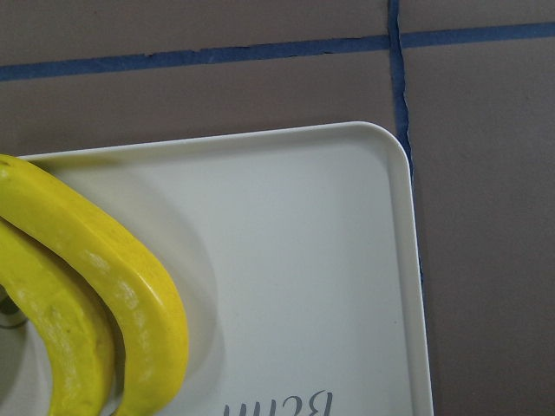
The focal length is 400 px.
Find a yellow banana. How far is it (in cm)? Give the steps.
Location: (130, 279)
Opposite edges: (40, 169), (172, 398)
Apparent size = √((172 - 40)² + (398 - 169)²) = 264 px
Real size ≈ 16.3 cm
Depth = focal length · real size / apparent size = 400 · 16.3 / 264 = 24.7 cm
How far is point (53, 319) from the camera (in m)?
0.237
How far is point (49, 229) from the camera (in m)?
0.229
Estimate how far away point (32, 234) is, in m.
0.231
